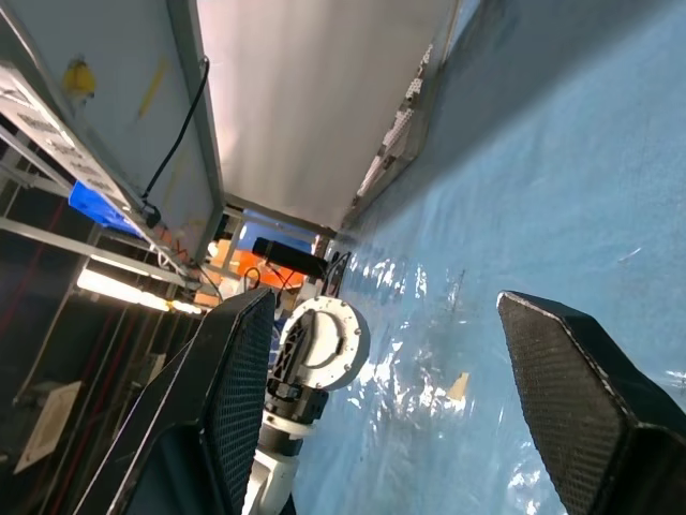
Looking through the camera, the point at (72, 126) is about 35.6 cm away.
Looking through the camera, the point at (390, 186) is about 89.4 cm away.
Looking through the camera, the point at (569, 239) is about 27.1 cm away.
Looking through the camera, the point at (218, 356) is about 7.0 cm away.
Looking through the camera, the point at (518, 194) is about 35.5 cm away.
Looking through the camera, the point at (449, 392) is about 35.4 cm away.
